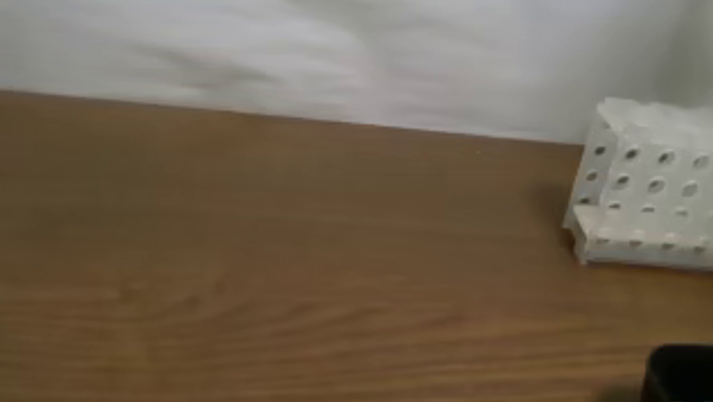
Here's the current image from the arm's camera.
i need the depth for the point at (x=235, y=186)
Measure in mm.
508 mm

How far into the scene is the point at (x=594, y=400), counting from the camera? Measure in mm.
358 mm

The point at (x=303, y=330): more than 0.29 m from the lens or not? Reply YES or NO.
YES

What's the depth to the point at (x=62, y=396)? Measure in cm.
32.3 cm

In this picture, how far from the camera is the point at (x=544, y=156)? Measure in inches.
24.0 in

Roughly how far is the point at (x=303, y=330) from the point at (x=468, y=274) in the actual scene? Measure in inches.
4.7 in

